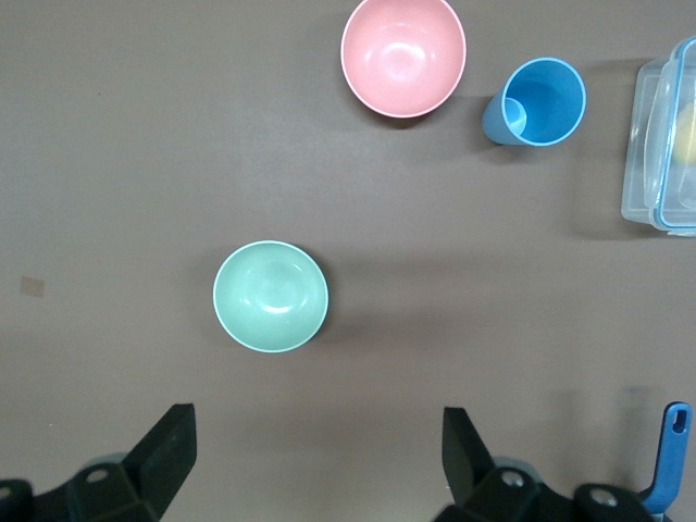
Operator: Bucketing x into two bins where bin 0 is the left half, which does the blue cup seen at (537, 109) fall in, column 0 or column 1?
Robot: column 1
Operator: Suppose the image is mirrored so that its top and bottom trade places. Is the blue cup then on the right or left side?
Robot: right
